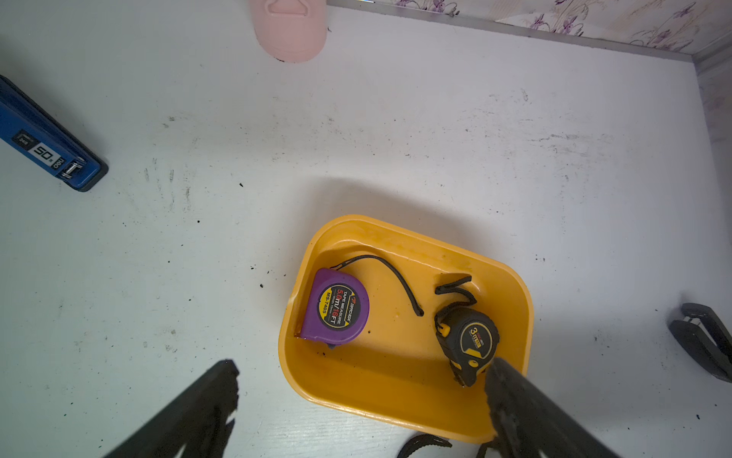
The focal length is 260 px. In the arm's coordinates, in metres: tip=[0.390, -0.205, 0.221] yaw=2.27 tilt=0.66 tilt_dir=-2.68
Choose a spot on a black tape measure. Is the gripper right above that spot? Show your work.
Black tape measure: pixel (469, 337)
Spot straight below the gripper: (331, 307)
Offset right in the image ≈ 0.153 m
Offset up in the image ≈ -0.034 m
Image right, in the arm's axes = (cos(yaw), sin(yaw)) = (cos(2.27), sin(2.27)) = (-0.644, 0.765)
Image up, in the arm's axes = (-sin(yaw), cos(yaw)) = (-0.765, -0.644)
Move = offset right × image right + offset up × image up = 0.153 × (-0.644, 0.765) + (-0.034) × (-0.765, -0.644) = (-0.073, 0.139) m
Goal = tip + move = (0.390, -0.205) + (-0.073, 0.139) = (0.317, -0.066) m
Length of the move = √((-0.073)² + 0.139²) = 0.157 m
Lined up (within 0.02 m)? 0.157 ≥ 0.02, so no
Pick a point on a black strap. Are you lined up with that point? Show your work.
Black strap: pixel (364, 256)
Spot straight below the gripper: (331, 307)
Offset right in the image ≈ 0.040 m
Offset up in the image ≈ 0.051 m
Image right, in the arm's axes = (cos(yaw), sin(yaw)) = (cos(2.27), sin(2.27)) = (-0.644, 0.765)
Image up, in the arm's axes = (-sin(yaw), cos(yaw)) = (-0.765, -0.644)
Move = offset right × image right + offset up × image up = 0.040 × (-0.644, 0.765) + 0.051 × (-0.765, -0.644) = (-0.065, -0.002) m
Goal = tip + move = (0.390, -0.205) + (-0.065, -0.002) = (0.325, -0.207) m
Length of the move = √((-0.065)² + (-0.002)²) = 0.065 m
Lined up (within 0.02 m)? 0.065 ≥ 0.02, so no
